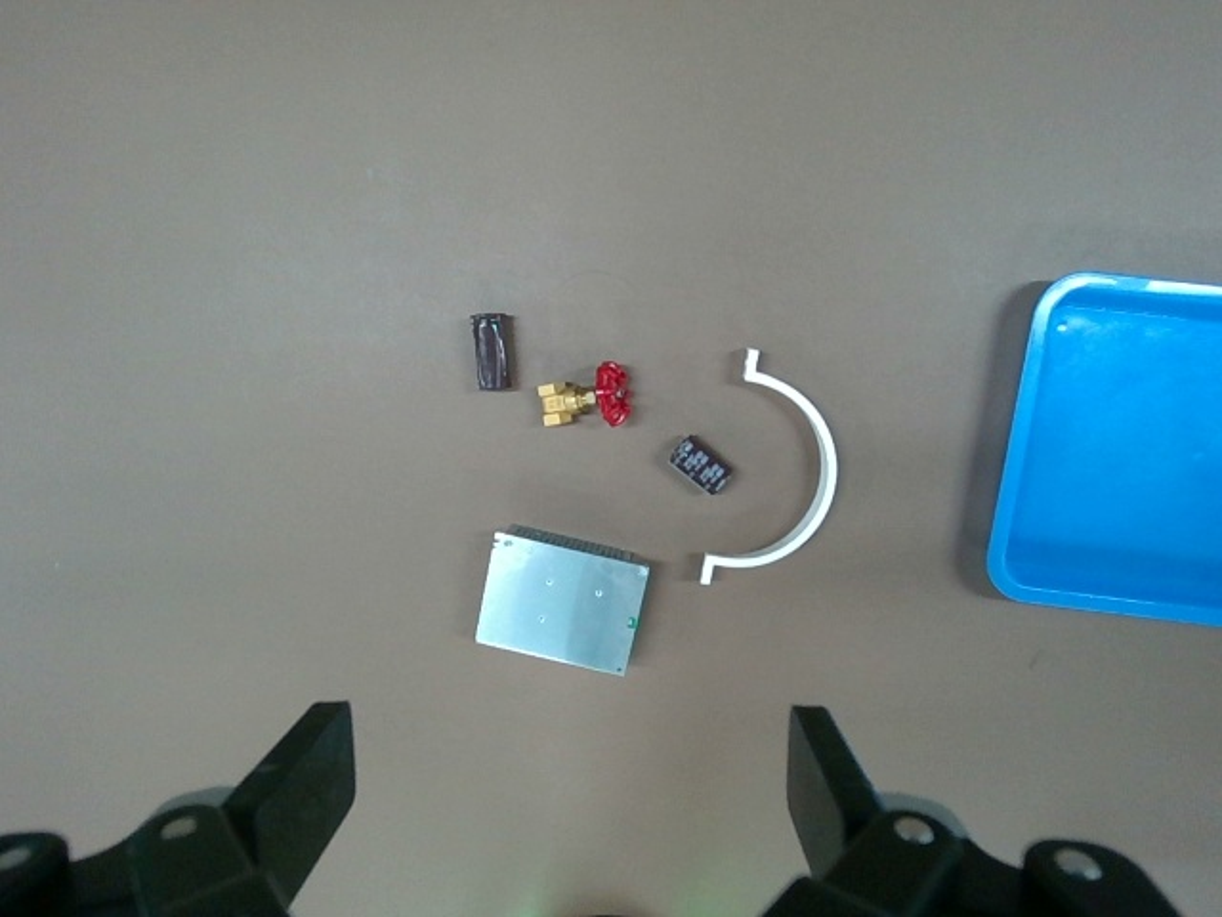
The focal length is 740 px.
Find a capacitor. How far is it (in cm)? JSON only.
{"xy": [493, 354], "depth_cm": 60.2}
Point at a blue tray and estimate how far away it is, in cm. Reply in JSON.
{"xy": [1117, 440], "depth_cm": 60.3}
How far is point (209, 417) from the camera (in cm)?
64.6
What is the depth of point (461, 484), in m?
0.64
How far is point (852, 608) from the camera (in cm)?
63.9
